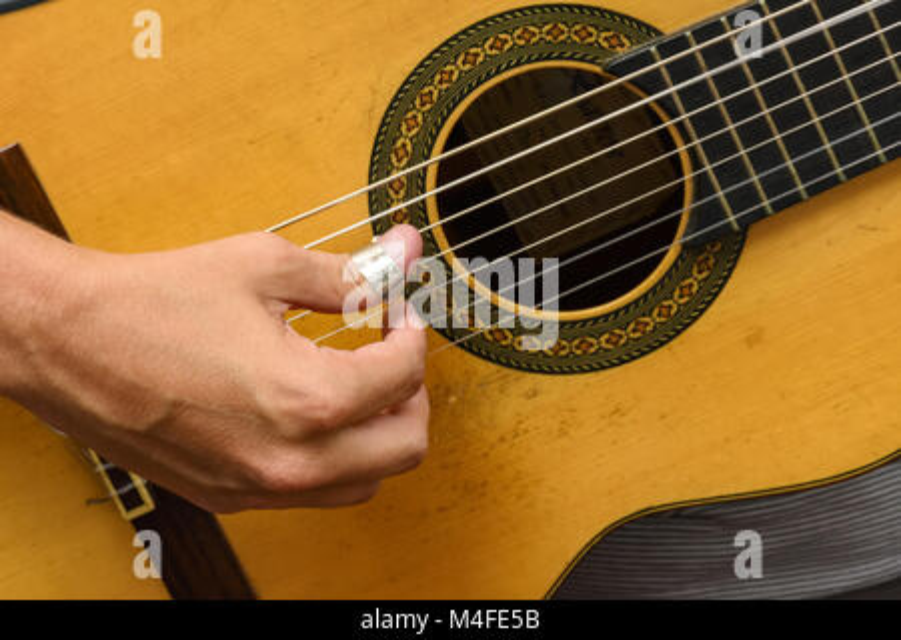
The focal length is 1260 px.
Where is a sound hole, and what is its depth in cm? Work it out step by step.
Pixel: (579, 215)
Edges: (449, 135), (675, 235)
Apparent size = sqrt((675 - 449)^2 + (235 - 135)^2) = 247 px
Real size ≈ 8.6 cm
Depth = focal length * real size / apparent size = 1260 * 8.6 / 247 = 43.9 cm
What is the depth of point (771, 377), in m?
0.442
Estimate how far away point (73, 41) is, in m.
0.415
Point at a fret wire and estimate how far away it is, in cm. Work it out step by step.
Pixel: (729, 123)
Edges: (687, 33), (771, 215)
Apparent size = sqrt((771 - 687)^2 + (215 - 33)^2) = 200 px
Real size ≈ 6.8 cm
Depth = focal length * real size / apparent size = 1260 * 6.8 / 200 = 42.8 cm
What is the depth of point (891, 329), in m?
0.441
